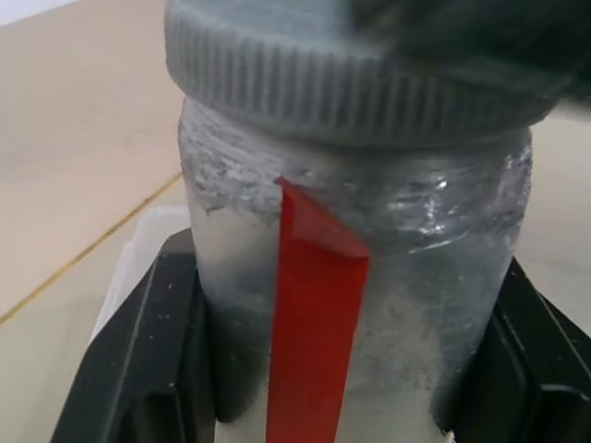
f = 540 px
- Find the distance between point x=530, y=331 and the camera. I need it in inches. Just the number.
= 2.7
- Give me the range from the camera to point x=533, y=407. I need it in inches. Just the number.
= 2.5
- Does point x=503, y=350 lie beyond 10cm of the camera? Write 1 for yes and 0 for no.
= 0
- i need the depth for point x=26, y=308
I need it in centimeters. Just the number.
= 27.2
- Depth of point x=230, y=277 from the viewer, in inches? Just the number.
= 2.5
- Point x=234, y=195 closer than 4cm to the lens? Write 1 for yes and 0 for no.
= 0
